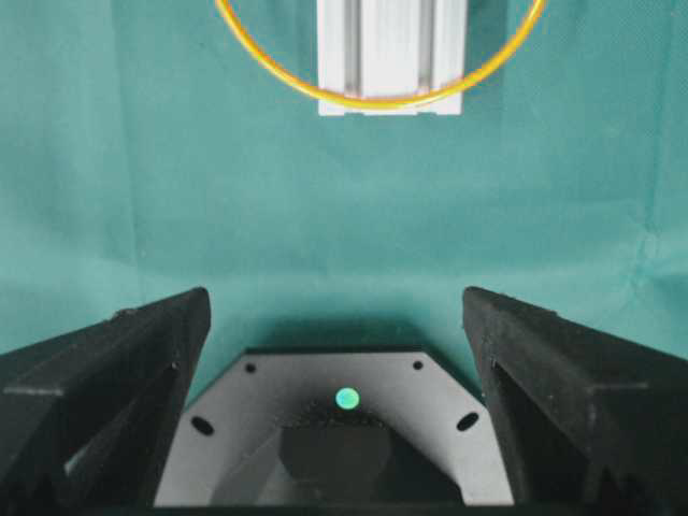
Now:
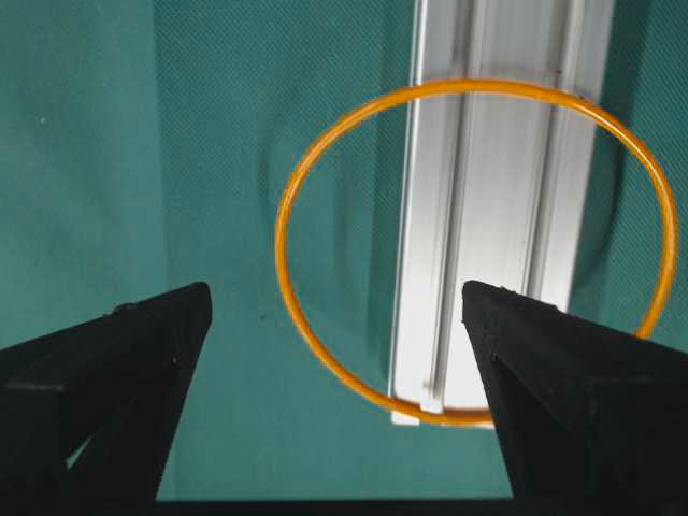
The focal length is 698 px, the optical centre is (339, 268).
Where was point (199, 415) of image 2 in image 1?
[147, 138]
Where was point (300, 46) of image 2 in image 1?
out of view
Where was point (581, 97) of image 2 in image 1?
out of view
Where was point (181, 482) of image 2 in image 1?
[137, 212]
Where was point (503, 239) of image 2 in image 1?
out of view
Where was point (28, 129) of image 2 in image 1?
out of view
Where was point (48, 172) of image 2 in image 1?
out of view
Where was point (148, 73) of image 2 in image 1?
out of view
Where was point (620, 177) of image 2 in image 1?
out of view
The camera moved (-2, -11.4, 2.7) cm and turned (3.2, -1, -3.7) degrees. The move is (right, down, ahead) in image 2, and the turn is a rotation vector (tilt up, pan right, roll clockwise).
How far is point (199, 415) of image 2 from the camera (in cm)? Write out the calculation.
Match in image 1: (147, 138)
Lens distortion: small
Corrected for the turn = (147, 138) rotated by (-3.2, 1, 3.7) degrees = (169, 167)
Disparity in y = 167 - 415 = -248 px
Pixels from centre = 167 - 268 = -101 px
Depth = (focal length * move down - pixels from centre * move ahead) / disparity = (698 * (-11.4) - (-101) * 2.7) / (-248) = (-7957.2 - (-272.7)) / (-248) = -7684.5 / (-248) = 31.0 cm
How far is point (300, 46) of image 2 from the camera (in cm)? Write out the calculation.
Match in image 1: out of view, so can't triangulate
Depth by eye ≈ 24.6 cm
